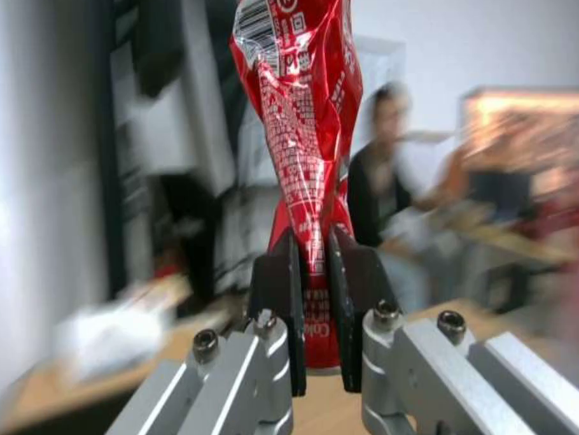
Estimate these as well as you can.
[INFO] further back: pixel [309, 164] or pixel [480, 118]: Pixel [480, 118].
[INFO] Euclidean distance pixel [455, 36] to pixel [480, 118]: 2.14 m.
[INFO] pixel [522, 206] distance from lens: 1.34 m.
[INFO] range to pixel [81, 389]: 0.40 m.
